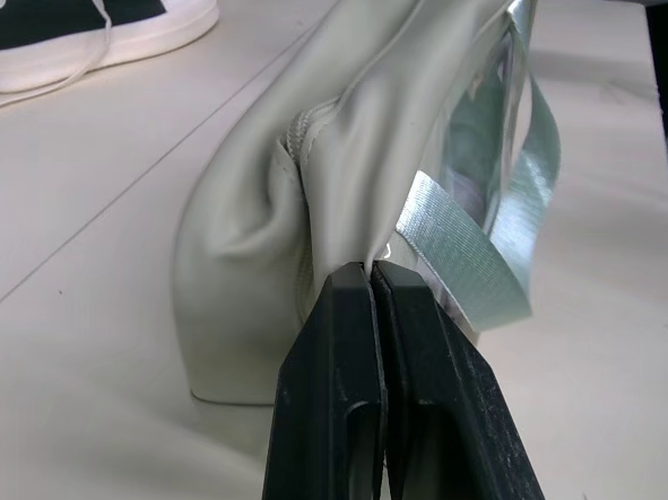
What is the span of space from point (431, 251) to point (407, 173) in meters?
0.025

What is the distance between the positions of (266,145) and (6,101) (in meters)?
0.429

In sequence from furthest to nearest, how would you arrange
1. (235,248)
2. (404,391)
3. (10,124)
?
1. (10,124)
2. (235,248)
3. (404,391)

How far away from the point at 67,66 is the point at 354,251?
0.461 meters

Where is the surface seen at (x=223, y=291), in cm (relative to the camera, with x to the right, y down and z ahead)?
(-2.8, 1.1, 11.4)

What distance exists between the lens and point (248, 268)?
11.1 cm

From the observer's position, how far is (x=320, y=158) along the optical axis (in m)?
0.103

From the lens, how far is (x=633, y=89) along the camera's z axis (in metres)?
0.441

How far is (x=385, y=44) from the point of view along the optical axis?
0.465 feet

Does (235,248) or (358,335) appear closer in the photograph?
(358,335)

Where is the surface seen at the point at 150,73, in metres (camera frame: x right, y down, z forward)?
(-0.187, -0.180, 0.448)

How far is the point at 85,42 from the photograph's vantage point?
0.430 meters

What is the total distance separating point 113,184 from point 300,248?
0.896ft

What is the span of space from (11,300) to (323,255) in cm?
24.7

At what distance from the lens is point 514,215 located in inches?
7.51

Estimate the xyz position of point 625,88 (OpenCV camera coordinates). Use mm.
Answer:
(291, -162, 443)

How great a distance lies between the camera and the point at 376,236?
0.099 m

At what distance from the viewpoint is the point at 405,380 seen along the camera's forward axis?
0.062 meters

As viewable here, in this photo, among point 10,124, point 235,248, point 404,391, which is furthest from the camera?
point 10,124

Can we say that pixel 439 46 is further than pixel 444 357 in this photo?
Yes

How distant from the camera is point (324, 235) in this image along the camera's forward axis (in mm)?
99

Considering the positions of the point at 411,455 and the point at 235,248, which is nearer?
the point at 411,455
